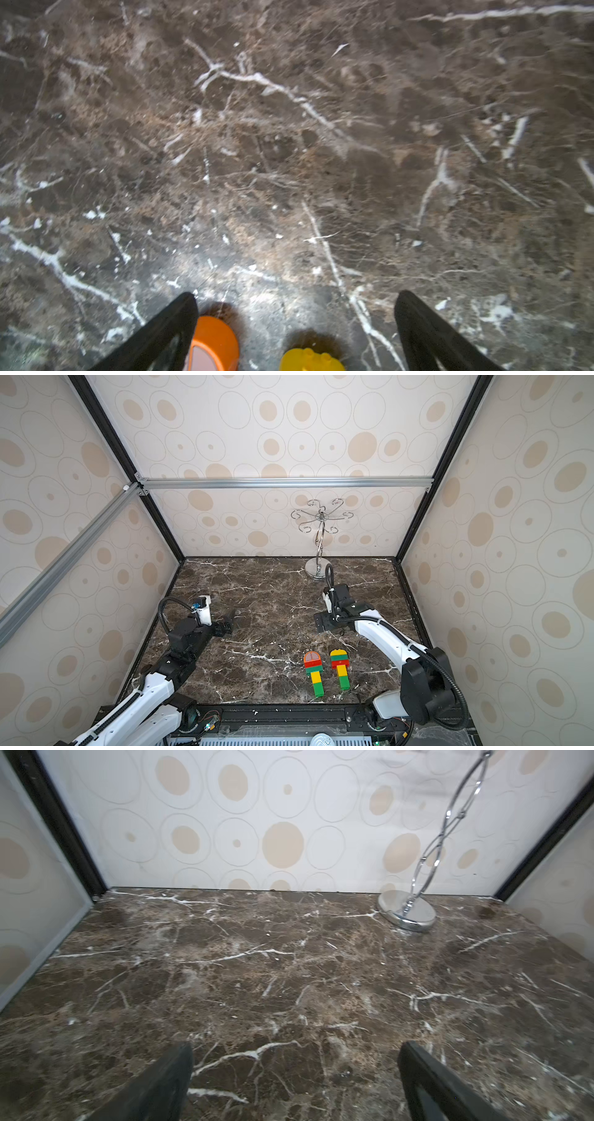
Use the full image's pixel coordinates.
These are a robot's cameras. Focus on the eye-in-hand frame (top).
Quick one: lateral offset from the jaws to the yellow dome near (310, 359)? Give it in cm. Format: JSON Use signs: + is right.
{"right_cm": 1}
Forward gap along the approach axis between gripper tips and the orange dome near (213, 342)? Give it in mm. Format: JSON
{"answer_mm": 43}
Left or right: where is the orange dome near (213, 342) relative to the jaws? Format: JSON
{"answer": "left"}
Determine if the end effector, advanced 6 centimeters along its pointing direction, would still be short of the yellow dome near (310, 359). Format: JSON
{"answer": false}
